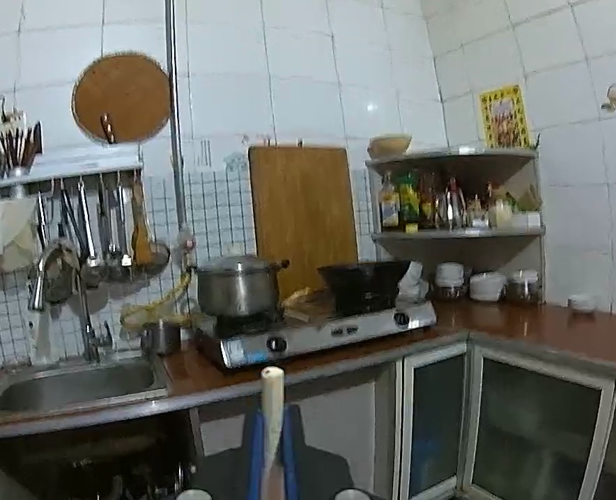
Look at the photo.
**Question:** From this vantage point, how far off is point (265, 280)? In m, please.
**Answer:** 1.22 metres.

**Question:** Work out which of point (593, 476) and point (495, 375) is closer to the camera.
**Answer:** Going with point (593, 476).

**Question:** How far is point (120, 231) from where the picture was taken? In m, please.
**Answer:** About 1.32 metres from the camera.

**Question:** depth from camera for point (350, 496)
In m, please.
**Answer:** That's 0.07 metres.

**Question:** Next, the distance between point (495, 375) and point (350, 496). In m, please.
**Answer:** They're about 1.34 metres apart.

**Question:** Which is farther away in this picture, point (226, 292) or point (545, 196)?
**Answer:** Point (545, 196).

